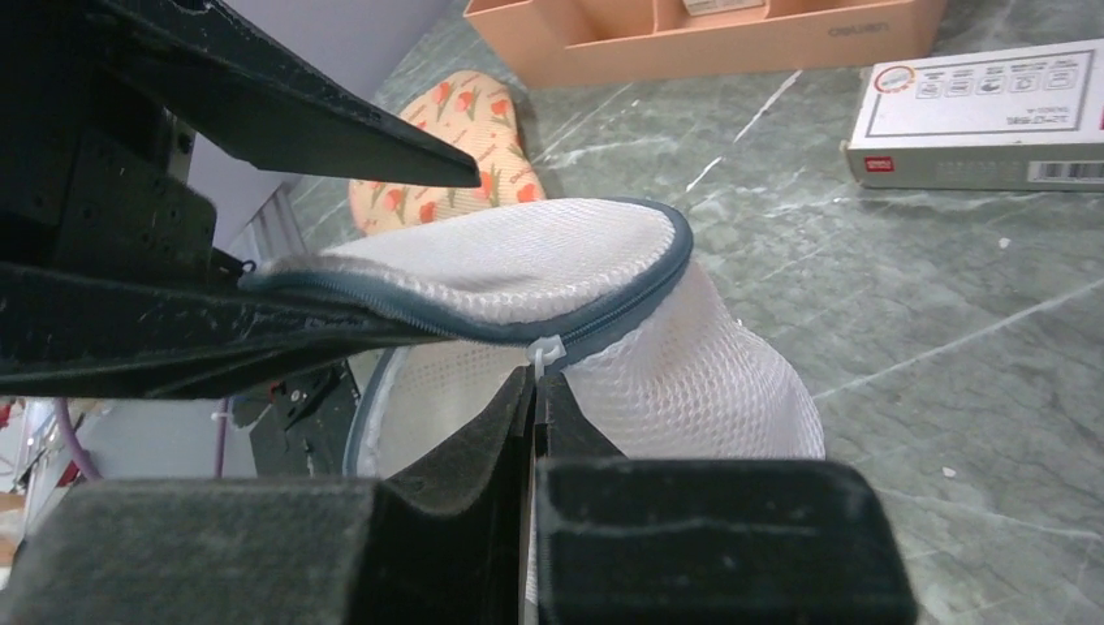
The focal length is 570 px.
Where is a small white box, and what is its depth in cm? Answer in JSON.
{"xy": [983, 120], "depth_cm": 24.7}
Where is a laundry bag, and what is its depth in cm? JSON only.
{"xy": [565, 287], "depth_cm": 15.9}
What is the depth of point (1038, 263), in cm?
24.3
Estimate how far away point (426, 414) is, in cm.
16.7
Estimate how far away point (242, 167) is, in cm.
72.0
